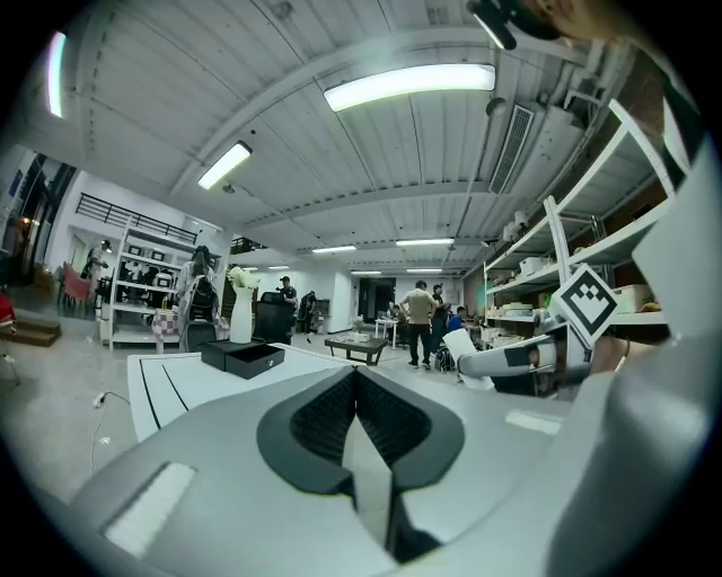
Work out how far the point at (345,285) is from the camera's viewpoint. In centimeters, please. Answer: Measured from the camera, the point at (345,285) is 529.9 cm away.
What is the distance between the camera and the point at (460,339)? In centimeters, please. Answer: From where the picture was taken, the point at (460,339) is about 18.6 cm away.
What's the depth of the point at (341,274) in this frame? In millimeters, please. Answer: The point at (341,274) sits 5249 mm from the camera.
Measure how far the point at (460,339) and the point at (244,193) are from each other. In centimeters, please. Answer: Going straight from the point at (460,339) to the point at (244,193) covers 366.8 cm.
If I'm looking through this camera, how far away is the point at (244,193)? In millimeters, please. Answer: In camera coordinates, the point at (244,193) has a depth of 2557 mm.
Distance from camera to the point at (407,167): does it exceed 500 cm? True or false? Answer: False
